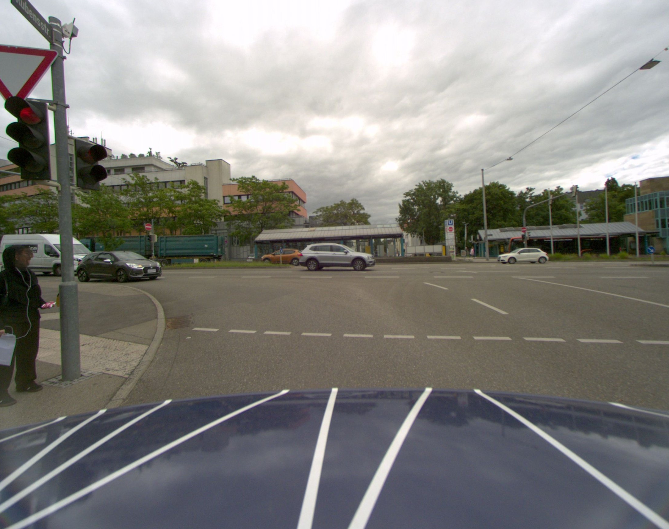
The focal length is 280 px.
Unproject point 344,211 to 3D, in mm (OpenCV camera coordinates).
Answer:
(1608, -7946, 41474)

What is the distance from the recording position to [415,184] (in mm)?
77218

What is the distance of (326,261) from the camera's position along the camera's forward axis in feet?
55.9

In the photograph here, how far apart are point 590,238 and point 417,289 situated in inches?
1535

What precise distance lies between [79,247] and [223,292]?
639 inches

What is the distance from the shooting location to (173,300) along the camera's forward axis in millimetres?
8773

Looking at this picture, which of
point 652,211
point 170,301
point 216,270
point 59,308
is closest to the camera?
point 59,308

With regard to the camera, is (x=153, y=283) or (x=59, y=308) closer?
(x=59, y=308)

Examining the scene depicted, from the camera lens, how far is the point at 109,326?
572cm

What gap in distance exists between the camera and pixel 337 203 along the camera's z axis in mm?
42706

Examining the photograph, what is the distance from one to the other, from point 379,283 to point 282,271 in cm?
910

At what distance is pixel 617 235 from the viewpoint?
3356cm

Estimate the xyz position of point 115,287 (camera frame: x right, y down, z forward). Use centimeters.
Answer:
(-918, 95, 1175)

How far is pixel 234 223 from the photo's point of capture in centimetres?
4453

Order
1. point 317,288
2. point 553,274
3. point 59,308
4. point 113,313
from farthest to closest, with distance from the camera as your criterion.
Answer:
1. point 553,274
2. point 317,288
3. point 113,313
4. point 59,308

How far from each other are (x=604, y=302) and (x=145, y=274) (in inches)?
630

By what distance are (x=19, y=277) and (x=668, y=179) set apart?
66.5 meters

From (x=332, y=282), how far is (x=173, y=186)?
43933 mm

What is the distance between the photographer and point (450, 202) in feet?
230

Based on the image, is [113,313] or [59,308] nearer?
[59,308]

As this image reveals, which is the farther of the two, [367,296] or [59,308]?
[367,296]

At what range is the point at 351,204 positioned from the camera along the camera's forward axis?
4333 cm

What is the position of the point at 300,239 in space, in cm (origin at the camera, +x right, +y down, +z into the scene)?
(-492, -366, 4030)
